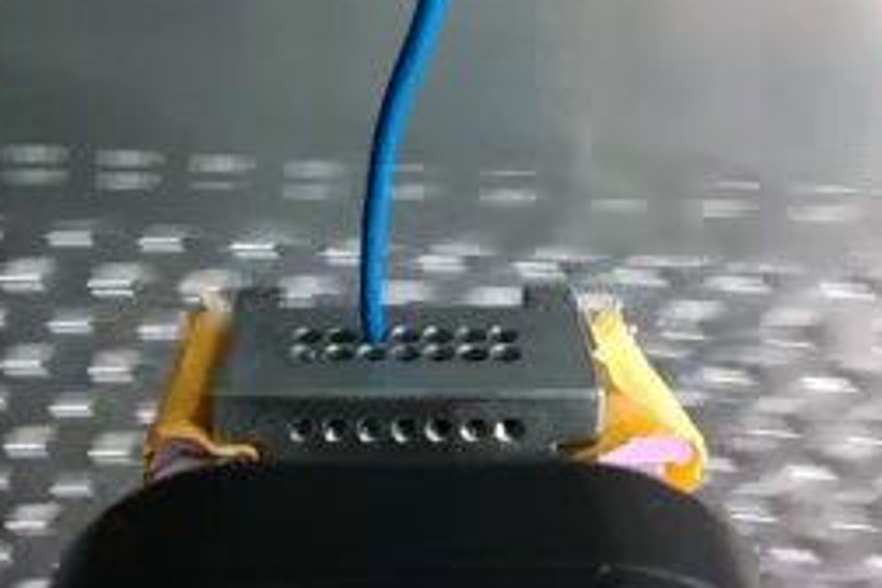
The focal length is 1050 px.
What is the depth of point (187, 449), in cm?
11.2
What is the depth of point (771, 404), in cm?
21.6
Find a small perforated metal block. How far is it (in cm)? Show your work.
Location: (477, 379)
Edge pixels: (218, 376), (592, 371)
Span in pixels = √((592 − 218)² + (376 − 371)²) = 374 px
Real span ≈ 4.0 cm
Distance = focal length × real span / span in pixels = 1050 × 4.0 / 374 = 11.2 cm
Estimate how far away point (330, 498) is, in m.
0.080
